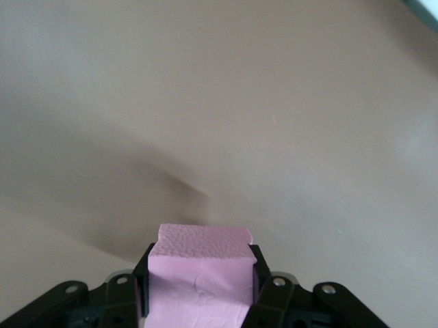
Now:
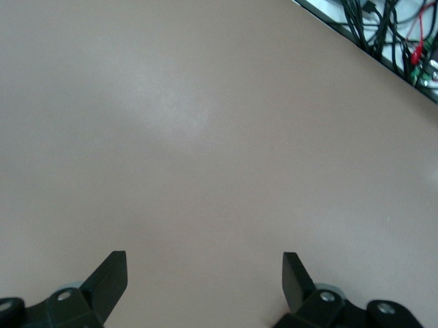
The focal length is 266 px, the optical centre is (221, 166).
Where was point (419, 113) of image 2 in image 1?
[394, 41]
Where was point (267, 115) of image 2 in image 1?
[92, 52]
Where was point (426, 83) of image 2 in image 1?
out of view
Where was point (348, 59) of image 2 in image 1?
out of view
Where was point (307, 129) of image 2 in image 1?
[191, 82]
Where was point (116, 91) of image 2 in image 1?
out of view
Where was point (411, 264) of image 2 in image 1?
[372, 293]
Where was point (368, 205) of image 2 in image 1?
[312, 218]
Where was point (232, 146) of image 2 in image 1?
[15, 136]
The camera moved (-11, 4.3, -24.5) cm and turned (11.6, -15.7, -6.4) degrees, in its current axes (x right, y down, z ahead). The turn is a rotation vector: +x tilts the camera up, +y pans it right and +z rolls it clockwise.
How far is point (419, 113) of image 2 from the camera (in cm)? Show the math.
Same point in image 1: (394, 41)
Lens distortion: small
Without the rotation = (394, 41) rotated by (-11.6, 15.7, 6.4) degrees = (517, 106)
Disparity in x = 517 - 419 = 98 px
Pixels from centre = 517 - 221 = 296 px
Depth = (focal length × move right - pixels from centre × move ahead) / disparity = (266 × (-11) - 296 × (-24.5)) / 98 = (-2926 - (-7252)) / 98 = 4326 / 98 = 44.1 cm
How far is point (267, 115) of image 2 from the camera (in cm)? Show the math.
Same point in image 1: (92, 52)
Lens distortion: small
Without the rotation = (92, 52) rotated by (-11.6, 15.7, 6.4) degrees = (187, 110)
Disparity in x = 187 - 267 = -80 px
Pixels from centre = 187 - 221 = -34 px
Depth = (focal length × move right - pixels from centre × move ahead) / disparity = (266 × (-11) - (-34) × (-24.5)) / (-80) = (-2926 - 833) / (-80) = -3759 / (-80) = 47.0 cm
